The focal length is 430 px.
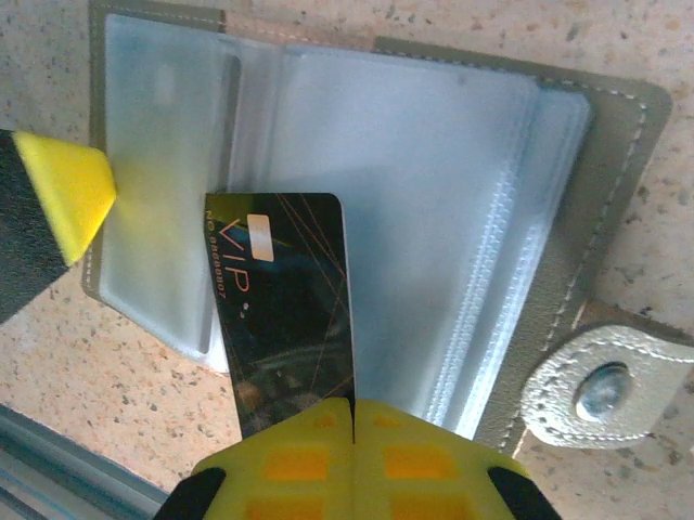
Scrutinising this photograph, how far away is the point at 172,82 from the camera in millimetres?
124

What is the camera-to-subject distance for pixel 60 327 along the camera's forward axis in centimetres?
18.2

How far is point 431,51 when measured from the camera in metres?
0.10

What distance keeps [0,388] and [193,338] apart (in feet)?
0.50

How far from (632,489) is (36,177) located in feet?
0.51

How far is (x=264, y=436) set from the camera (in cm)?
7.3

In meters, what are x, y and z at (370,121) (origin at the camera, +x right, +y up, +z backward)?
(0.005, 0.033, -0.098)

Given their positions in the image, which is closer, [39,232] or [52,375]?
[39,232]

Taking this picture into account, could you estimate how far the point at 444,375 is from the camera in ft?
0.34

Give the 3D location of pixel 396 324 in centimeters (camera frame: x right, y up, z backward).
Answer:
(1.2, -1.5, -10.5)

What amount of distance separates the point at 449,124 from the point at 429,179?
0.040ft

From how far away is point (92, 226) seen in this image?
0.401ft

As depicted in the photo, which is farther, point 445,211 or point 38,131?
point 38,131

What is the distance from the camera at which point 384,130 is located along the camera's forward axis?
9.7 cm

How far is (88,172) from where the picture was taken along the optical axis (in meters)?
0.12

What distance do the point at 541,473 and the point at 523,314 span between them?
39mm

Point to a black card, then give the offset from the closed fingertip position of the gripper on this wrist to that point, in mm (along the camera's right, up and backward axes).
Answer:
(287, 302), offset (-17, 25, -17)

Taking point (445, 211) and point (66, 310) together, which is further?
point (66, 310)
